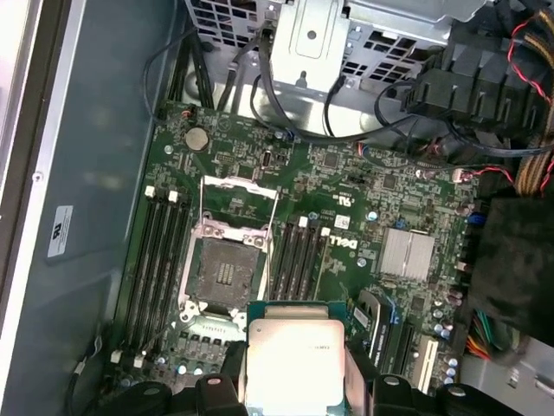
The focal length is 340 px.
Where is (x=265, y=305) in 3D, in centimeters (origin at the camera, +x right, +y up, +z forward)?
(-0.5, -4.2, 15.7)

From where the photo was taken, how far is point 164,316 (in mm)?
312

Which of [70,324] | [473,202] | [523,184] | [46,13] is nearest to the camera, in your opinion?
[46,13]

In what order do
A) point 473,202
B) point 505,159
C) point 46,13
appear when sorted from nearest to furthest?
point 46,13, point 505,159, point 473,202

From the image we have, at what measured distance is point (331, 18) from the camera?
0.764 ft

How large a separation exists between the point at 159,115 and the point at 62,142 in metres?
0.14

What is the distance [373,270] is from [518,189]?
135 millimetres

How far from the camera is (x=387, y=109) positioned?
33.1 cm

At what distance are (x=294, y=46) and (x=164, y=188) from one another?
0.17 m

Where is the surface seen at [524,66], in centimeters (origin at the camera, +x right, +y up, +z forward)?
(17.7, 10.4, 24.2)

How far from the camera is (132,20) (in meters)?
0.22

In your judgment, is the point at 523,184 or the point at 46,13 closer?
the point at 46,13

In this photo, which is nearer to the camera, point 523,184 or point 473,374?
point 523,184

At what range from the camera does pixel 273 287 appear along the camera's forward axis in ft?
1.03

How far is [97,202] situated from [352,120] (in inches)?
9.21

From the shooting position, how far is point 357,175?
12.56 inches

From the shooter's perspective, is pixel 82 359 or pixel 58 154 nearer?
pixel 58 154

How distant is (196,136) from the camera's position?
306mm

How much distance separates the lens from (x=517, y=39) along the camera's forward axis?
234 mm

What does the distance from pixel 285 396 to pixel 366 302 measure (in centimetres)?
14.5

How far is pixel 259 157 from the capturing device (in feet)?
1.04

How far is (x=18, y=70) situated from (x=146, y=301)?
213mm

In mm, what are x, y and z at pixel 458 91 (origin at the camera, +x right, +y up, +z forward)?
(131, 87, 243)
